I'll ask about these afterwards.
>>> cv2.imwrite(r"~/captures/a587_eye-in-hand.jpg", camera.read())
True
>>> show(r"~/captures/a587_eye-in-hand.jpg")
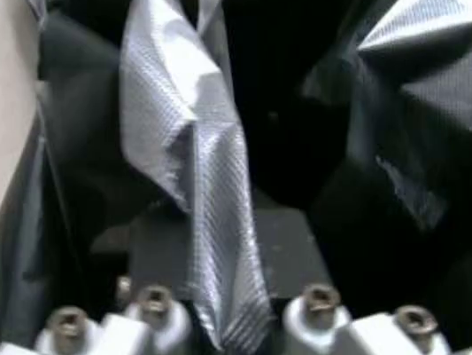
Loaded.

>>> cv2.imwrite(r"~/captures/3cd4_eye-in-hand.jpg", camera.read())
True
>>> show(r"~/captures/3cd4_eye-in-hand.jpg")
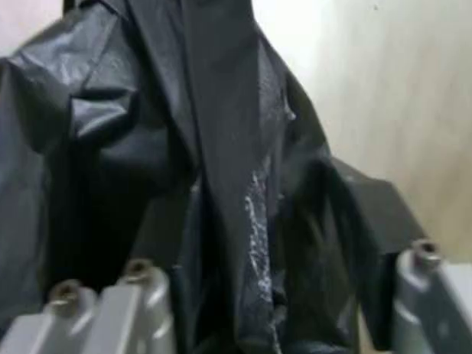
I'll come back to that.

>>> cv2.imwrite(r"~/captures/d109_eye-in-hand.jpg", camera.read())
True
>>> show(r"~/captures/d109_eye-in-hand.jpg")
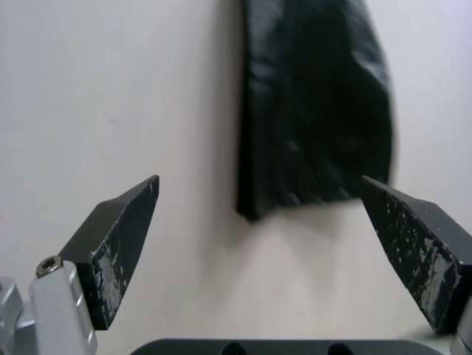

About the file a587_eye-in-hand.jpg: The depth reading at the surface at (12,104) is twenty-one centimetres.
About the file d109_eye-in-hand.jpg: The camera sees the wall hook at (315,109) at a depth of forty centimetres.
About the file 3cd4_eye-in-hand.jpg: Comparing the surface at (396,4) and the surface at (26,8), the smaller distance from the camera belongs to the surface at (396,4).
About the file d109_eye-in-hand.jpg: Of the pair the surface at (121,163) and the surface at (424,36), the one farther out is the surface at (424,36).
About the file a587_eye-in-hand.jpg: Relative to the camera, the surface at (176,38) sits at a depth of thirteen centimetres.
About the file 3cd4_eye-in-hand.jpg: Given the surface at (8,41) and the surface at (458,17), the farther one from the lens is the surface at (8,41).
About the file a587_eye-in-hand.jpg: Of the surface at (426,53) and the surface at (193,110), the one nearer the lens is the surface at (193,110).
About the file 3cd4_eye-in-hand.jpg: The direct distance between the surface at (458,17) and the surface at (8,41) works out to fifty-eight centimetres.
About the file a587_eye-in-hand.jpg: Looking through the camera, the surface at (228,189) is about eleven centimetres away.
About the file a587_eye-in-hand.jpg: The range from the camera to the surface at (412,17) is fifteen centimetres.
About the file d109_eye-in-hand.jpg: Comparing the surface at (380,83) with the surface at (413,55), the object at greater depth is the surface at (413,55).
